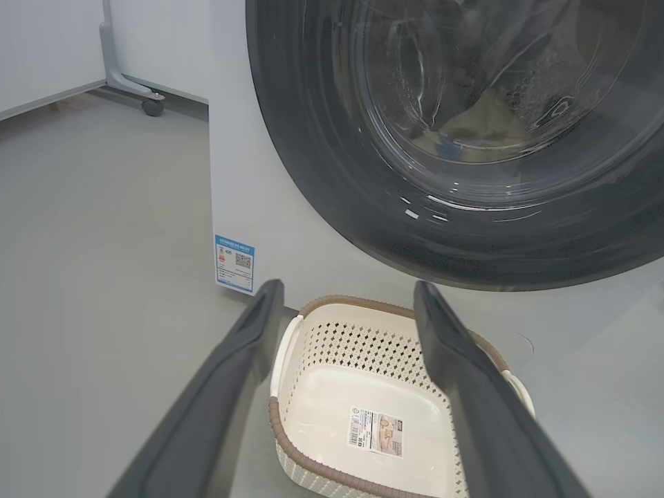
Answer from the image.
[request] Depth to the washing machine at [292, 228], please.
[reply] 46.4 cm.
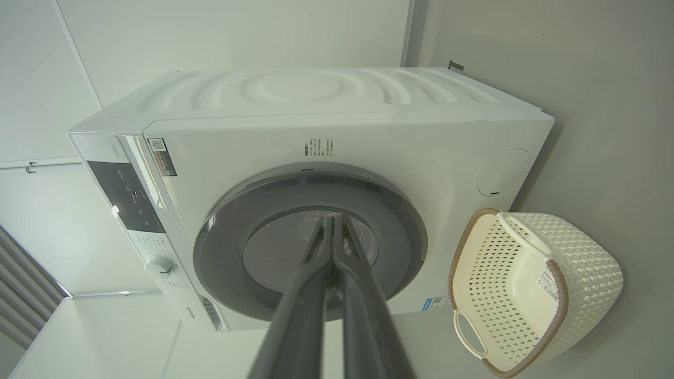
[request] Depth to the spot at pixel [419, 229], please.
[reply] 48.9 cm.
